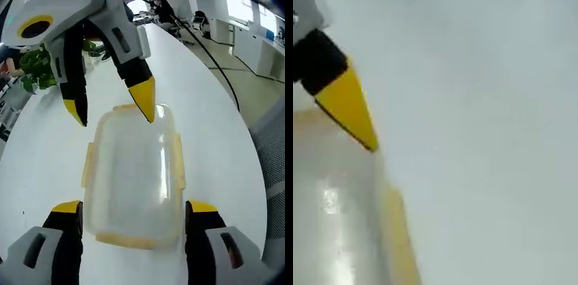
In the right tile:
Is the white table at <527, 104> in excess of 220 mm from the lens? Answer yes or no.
Yes.
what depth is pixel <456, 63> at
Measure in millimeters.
351 mm.
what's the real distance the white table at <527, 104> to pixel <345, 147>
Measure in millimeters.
209 mm.
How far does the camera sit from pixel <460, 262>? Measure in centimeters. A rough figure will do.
22 cm.
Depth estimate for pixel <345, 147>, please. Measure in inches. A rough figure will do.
10 in.
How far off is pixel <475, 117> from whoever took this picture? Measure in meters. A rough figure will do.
0.31 m.
